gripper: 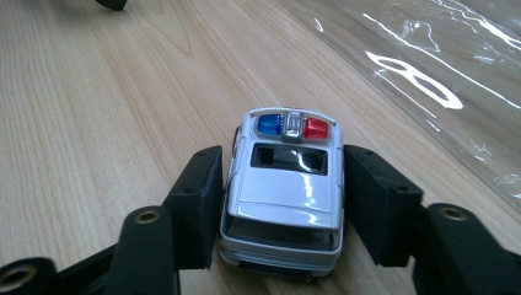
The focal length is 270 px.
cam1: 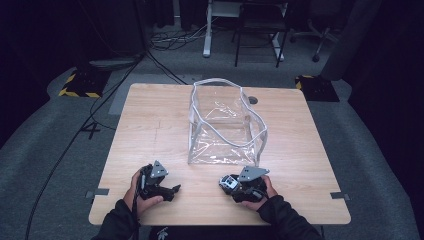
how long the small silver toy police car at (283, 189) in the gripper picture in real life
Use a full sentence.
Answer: Lengthwise, the small silver toy police car at (283, 189) in the gripper picture comes in at around 2.0 inches.
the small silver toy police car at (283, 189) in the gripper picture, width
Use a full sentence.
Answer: In reality, the small silver toy police car at (283, 189) in the gripper picture is 1.3 inches wide.
